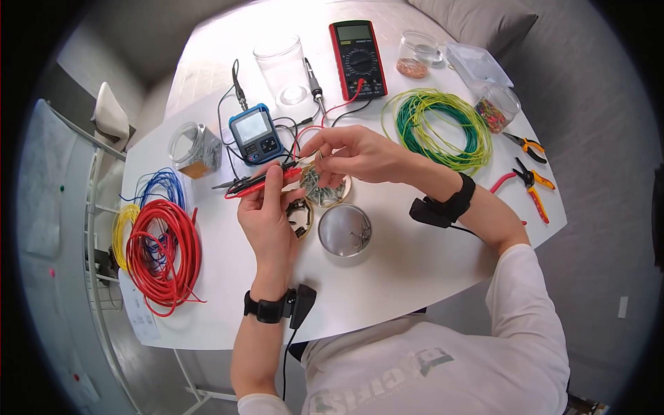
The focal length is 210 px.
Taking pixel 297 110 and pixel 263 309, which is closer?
pixel 263 309

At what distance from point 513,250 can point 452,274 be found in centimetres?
11.8

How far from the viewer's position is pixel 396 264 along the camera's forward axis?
332 millimetres

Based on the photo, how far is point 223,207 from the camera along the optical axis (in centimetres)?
35.3

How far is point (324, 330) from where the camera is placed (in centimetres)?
31.7

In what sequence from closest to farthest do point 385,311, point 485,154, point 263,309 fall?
point 263,309 → point 385,311 → point 485,154

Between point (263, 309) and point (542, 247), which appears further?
point (542, 247)

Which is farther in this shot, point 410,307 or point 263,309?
point 410,307

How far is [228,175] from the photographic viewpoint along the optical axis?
362 millimetres

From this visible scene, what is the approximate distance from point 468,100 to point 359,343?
58.8cm

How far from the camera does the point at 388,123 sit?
372mm

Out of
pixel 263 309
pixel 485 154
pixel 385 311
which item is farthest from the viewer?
pixel 485 154

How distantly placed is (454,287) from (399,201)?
0.180m

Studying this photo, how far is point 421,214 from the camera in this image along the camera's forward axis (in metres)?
0.303

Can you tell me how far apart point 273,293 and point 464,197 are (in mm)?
280

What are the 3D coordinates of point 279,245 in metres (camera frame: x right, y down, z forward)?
(-0.074, 0.031, 0.238)

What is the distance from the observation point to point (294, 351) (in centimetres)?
46.1

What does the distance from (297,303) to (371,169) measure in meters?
0.199

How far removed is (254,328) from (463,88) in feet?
2.141

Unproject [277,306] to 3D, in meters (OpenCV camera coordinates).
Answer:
(-0.087, 0.116, 0.253)

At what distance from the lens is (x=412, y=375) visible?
0.217 meters

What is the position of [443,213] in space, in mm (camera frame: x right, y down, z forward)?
(142, -6, 284)

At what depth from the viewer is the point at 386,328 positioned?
369mm
